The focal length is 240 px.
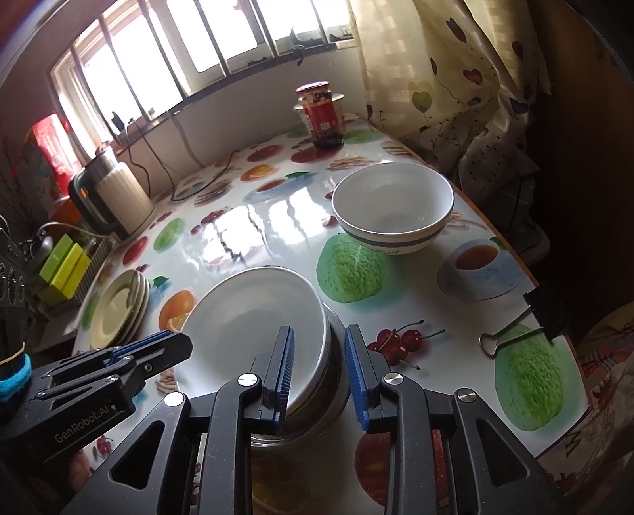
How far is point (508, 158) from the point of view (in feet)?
1.216

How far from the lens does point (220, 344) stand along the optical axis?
15.8 centimetres

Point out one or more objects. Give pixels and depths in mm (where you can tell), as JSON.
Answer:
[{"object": "steel bowl", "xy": [331, 379]}, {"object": "blue-banded white bowl", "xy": [392, 205], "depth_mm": 237}, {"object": "binder clip", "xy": [511, 328], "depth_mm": 149}, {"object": "plain white bowl", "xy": [254, 312], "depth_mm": 160}]

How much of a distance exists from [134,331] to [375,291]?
1.012 feet

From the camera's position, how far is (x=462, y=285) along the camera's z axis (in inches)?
7.48

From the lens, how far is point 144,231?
486 millimetres

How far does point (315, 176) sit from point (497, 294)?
0.317 metres

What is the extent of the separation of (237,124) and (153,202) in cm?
34.7

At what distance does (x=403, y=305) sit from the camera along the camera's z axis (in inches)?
7.79

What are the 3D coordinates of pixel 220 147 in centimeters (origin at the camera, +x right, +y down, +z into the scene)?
(-28.2, -35.9, 61.3)

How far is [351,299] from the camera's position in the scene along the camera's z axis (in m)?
0.217

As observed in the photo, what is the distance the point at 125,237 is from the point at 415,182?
62.3cm

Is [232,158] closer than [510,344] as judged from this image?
No

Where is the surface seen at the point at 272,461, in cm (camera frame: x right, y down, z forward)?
(-3.3, 14.6, 14.1)

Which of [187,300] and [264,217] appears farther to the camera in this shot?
[264,217]

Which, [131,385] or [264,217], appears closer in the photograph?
[131,385]

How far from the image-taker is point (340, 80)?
0.521 meters

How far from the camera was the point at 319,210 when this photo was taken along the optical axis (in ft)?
1.035
